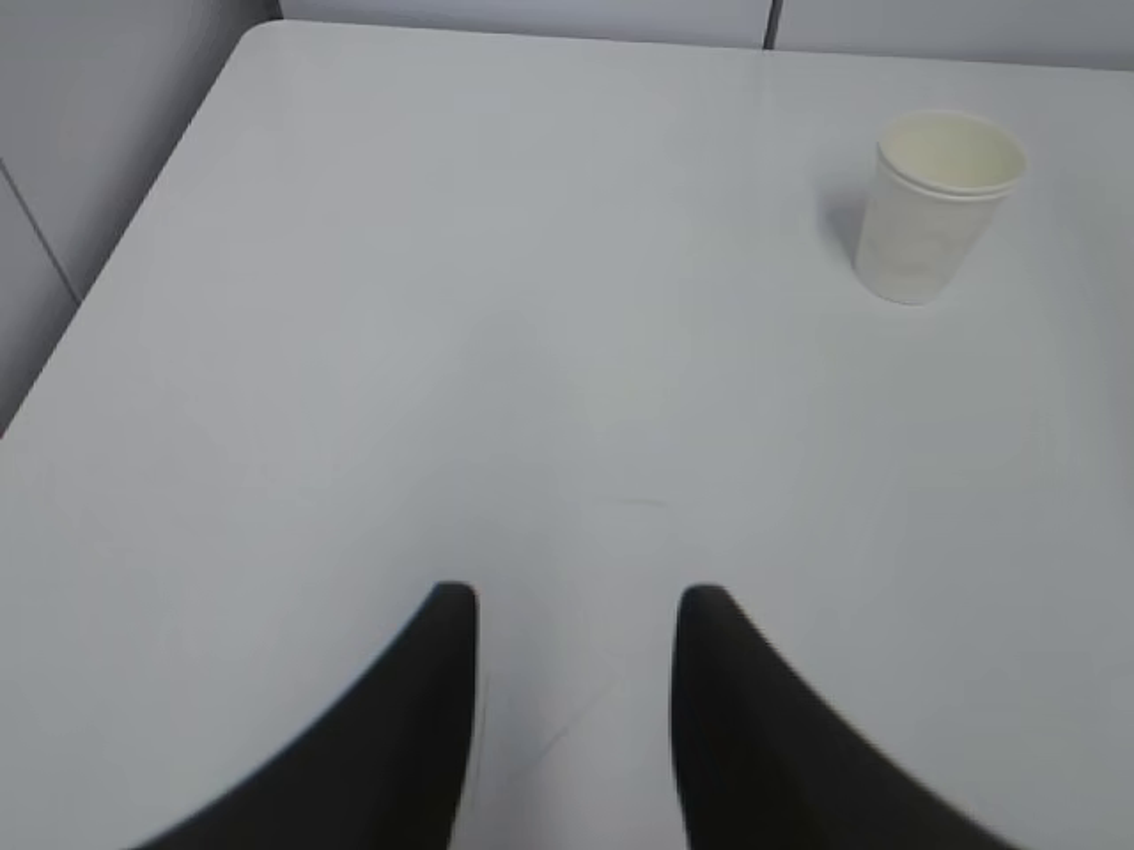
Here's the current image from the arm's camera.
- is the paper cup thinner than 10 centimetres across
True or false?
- True.
